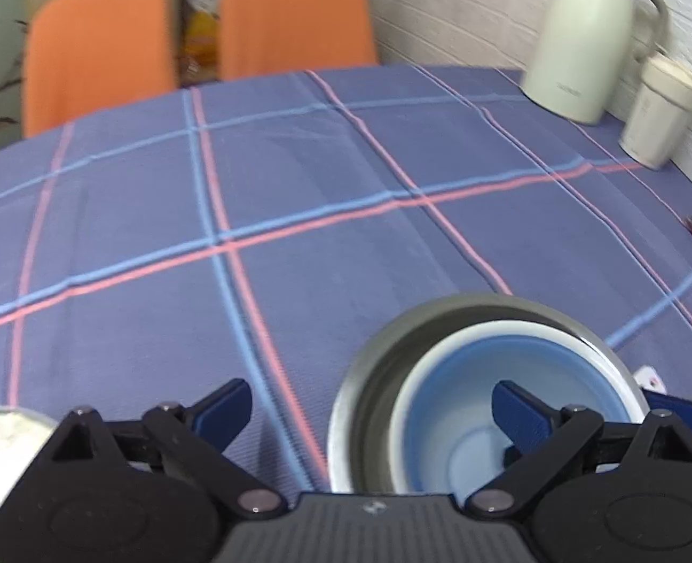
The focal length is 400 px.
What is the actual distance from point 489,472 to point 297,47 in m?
0.887

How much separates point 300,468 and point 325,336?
2.79 inches

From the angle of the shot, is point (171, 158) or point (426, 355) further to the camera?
point (171, 158)

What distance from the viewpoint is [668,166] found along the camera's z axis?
1.313 ft

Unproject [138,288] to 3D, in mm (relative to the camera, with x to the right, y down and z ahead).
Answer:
(-126, 4, 217)

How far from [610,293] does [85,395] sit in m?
0.336

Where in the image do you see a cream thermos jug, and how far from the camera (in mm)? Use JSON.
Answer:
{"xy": [587, 33], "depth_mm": 359}

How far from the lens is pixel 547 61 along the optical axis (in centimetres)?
41.6

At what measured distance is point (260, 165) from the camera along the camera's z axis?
0.304 meters

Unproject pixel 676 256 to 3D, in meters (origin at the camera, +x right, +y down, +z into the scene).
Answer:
(0.291, -0.024, 0.263)

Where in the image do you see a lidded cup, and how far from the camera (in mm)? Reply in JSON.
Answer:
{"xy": [659, 109], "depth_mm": 335}

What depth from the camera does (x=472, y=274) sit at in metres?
0.242

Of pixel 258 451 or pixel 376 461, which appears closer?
pixel 376 461

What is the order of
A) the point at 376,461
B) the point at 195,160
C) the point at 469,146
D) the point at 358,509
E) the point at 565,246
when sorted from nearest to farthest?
the point at 358,509, the point at 376,461, the point at 565,246, the point at 195,160, the point at 469,146

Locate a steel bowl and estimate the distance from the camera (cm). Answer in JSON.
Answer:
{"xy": [366, 360], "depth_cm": 14.9}

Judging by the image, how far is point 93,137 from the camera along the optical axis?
33.1 cm

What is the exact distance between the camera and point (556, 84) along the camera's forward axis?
16.58 inches

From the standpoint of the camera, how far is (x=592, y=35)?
1.170 ft

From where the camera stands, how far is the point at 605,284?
0.245 meters

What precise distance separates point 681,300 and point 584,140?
0.255 m

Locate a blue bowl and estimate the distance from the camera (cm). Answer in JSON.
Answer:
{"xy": [472, 376], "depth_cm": 16.4}
